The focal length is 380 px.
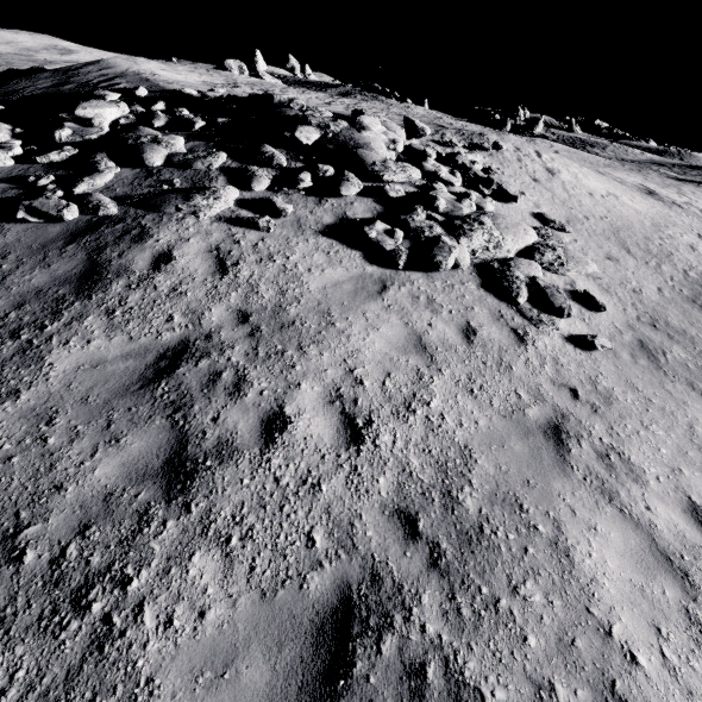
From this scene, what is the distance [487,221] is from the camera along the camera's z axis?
31.3 ft

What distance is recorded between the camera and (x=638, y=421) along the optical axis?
626cm

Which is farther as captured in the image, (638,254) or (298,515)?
(638,254)

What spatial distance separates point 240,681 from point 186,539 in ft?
4.34

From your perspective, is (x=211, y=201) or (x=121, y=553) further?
(x=211, y=201)

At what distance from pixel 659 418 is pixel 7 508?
9.12m

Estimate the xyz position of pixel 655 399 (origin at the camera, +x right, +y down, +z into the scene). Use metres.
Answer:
(5.52, 0.87, 6.79)

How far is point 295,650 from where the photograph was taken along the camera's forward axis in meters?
3.29

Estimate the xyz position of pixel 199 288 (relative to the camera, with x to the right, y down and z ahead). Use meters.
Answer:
(-2.66, -1.10, 6.77)

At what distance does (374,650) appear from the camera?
3.34 meters

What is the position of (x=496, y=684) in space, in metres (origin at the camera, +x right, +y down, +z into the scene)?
(1.26, 2.88, 3.24)

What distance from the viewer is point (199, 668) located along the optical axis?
123 inches

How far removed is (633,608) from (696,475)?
2.93 meters

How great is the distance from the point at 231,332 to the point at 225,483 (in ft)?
8.70

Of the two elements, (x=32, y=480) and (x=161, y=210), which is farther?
(x=161, y=210)

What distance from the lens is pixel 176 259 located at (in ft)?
23.4

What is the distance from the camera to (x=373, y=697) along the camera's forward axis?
3089mm

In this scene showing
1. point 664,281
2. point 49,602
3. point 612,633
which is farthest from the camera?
point 664,281

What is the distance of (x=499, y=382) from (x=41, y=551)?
6.26 metres

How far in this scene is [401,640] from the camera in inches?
135

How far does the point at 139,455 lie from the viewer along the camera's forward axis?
4455 millimetres

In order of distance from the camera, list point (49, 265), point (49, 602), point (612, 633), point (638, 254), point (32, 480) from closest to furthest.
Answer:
point (49, 602) → point (612, 633) → point (32, 480) → point (49, 265) → point (638, 254)

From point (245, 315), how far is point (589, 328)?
7171 mm
